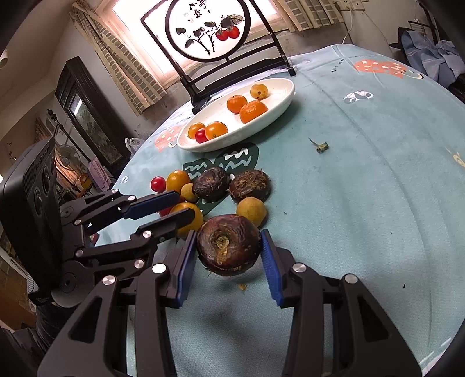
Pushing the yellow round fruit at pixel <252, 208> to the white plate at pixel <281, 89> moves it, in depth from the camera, farther
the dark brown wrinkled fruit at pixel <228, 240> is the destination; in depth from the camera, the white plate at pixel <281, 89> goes closer
